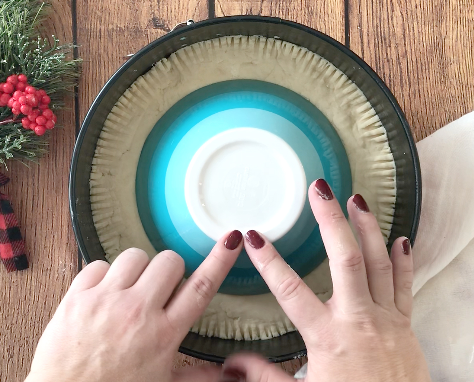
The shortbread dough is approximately 222 millimetres in width.
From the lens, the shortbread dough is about 495 millimetres away.
